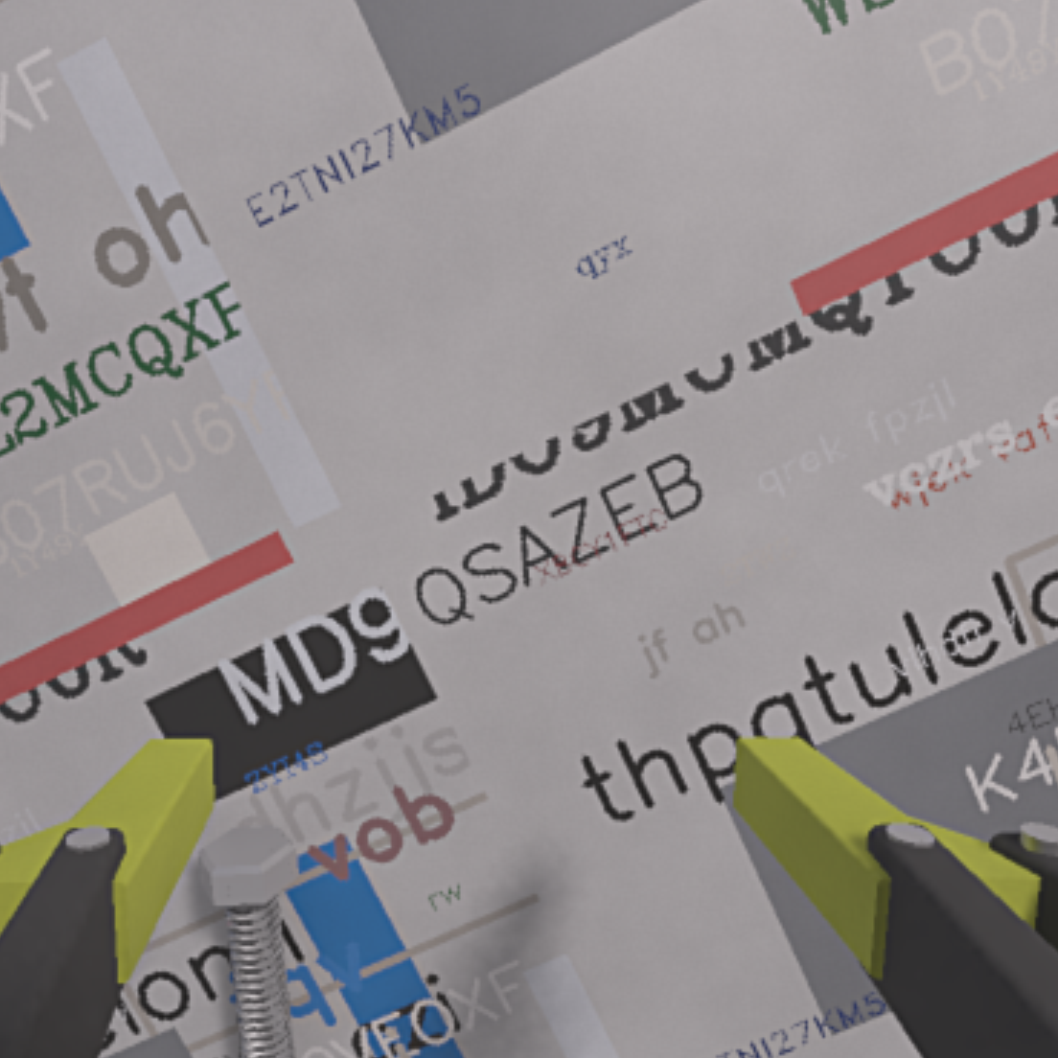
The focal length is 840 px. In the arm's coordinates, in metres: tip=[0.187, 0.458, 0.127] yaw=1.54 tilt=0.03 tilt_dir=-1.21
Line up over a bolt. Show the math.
Bolt: at (260, 981)
Where the gripper would land: (460, 661)
Offset right in the picture ≈ -0.043 m
Offset up in the picture ≈ -0.066 m
Picture right, in the arm's axes = (cos(yaw), sin(yaw)) = (cos(1.54), sin(1.54)) = (0.031, 1.000)
Picture up, in the arm's axes = (-sin(yaw), cos(yaw)) = (-1.000, 0.031)
Move = offset right × picture right + offset up × picture up = -0.043 × (0.031, 1.000) + (-0.066) × (-1.000, 0.031) = (0.065, -0.045) m
New position = tip + move = (0.187, 0.458) + (0.065, -0.045) = (0.252, 0.413) m
Distance to move = √(0.065² + (-0.045)²) = 0.079 m
Lined up before the move (within 0.02 m)? 0.079 ≥ 0.02, so no
